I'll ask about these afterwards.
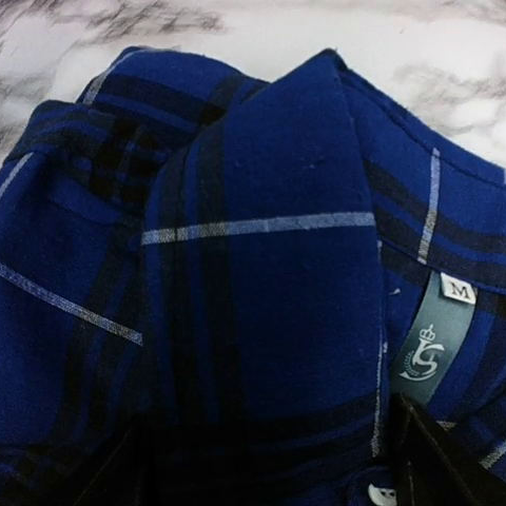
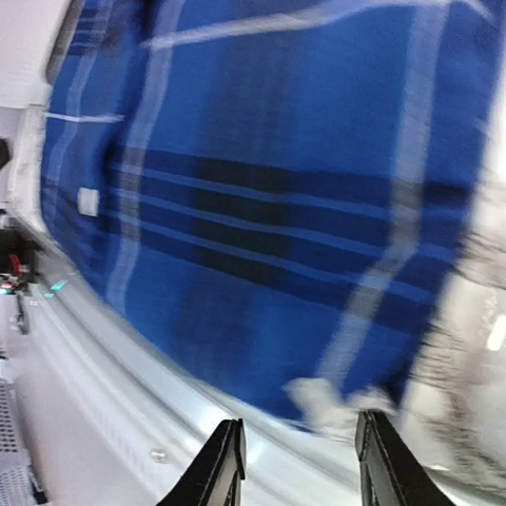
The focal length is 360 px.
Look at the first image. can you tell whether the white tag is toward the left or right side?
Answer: Right.
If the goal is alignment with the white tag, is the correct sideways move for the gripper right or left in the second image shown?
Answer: Left.
